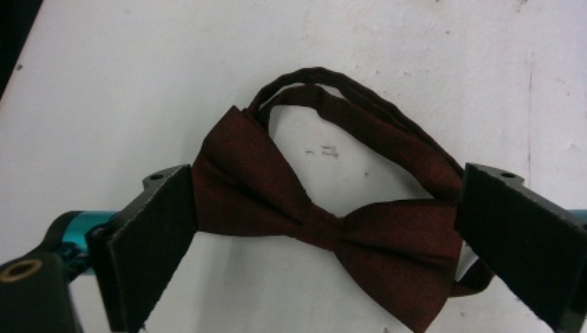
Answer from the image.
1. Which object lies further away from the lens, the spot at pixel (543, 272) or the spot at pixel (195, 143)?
The spot at pixel (195, 143).
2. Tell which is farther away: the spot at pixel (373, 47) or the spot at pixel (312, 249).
The spot at pixel (373, 47).
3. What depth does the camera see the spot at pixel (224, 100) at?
0.150 m.
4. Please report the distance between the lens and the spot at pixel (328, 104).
0.145 m.
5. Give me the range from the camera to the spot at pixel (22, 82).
0.149 m.
